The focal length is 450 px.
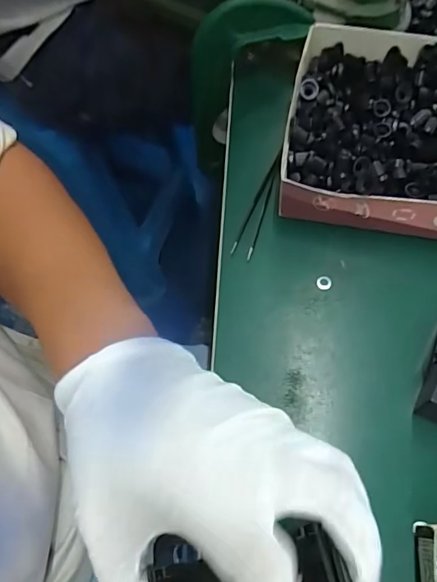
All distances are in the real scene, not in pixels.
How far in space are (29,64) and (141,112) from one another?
0.15 meters

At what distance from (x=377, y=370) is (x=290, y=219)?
0.491 feet

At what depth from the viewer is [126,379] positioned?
21.8cm

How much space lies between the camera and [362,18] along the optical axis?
454 millimetres

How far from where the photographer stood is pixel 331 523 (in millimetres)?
161

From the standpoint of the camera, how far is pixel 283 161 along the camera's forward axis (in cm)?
37.5

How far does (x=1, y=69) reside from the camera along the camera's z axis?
0.72 meters

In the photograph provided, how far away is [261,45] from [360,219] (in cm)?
18.7

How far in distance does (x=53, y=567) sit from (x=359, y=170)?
38.5 centimetres

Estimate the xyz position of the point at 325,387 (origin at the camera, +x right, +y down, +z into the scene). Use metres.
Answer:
(0.084, 0.079, 0.330)

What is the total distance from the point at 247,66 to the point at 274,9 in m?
0.05

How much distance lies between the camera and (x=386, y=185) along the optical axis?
0.36 metres

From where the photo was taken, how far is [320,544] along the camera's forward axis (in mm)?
166

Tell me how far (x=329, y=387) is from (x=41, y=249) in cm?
22.4

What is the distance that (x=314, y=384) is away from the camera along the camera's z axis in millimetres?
332

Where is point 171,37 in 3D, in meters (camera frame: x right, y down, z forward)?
(-0.041, -0.246, 0.553)

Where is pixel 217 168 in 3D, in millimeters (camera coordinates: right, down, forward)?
(5, -125, 562)

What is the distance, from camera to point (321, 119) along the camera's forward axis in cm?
40.4
